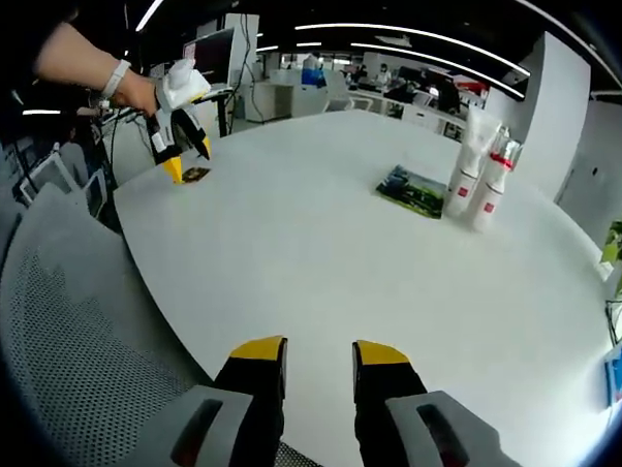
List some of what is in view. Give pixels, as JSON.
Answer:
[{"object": "chair", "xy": [78, 364]}]

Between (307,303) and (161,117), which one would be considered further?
(161,117)

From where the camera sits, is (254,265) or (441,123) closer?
(254,265)

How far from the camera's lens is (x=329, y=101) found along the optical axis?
186.9cm

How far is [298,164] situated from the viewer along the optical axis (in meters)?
0.395

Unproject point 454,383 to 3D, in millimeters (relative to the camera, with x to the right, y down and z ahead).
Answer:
(120, 127, 122)

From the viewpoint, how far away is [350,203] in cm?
30.7

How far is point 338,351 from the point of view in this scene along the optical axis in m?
0.153

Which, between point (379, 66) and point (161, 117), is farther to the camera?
point (379, 66)

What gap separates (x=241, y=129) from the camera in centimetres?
292.1

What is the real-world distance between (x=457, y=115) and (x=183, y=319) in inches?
179.31

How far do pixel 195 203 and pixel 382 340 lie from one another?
30.1cm

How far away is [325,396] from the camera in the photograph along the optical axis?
12.5 cm

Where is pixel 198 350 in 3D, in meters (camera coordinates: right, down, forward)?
(-0.092, 0.094, 0.142)

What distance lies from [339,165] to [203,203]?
25.4 cm

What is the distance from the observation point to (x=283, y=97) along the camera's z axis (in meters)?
3.108

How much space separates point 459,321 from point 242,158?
0.450 m

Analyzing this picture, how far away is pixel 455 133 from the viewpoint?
3.069 m
